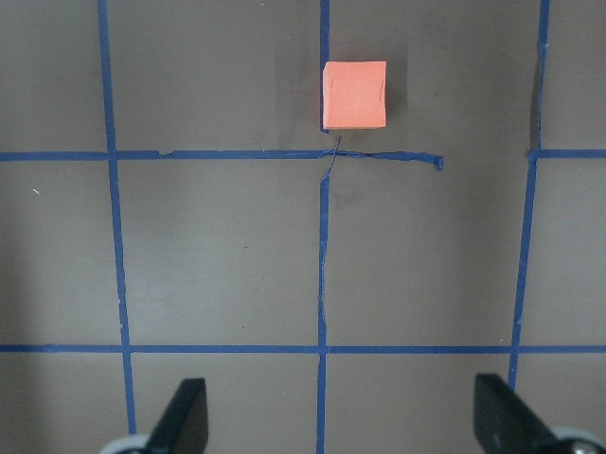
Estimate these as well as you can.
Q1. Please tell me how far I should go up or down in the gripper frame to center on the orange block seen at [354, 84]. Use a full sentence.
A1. The up/down move of the end effector in its own frame that lines it up with the orange block seen at [354, 84] is 6.7 in up.

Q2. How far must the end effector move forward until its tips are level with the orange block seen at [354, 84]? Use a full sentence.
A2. The fingertips would come level with the orange block seen at [354, 84] after a forward move of 11.5 in.

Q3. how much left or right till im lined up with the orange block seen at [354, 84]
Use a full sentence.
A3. The lateral shift required before the jaws line up with the orange block seen at [354, 84] is 1.4 in to the right.

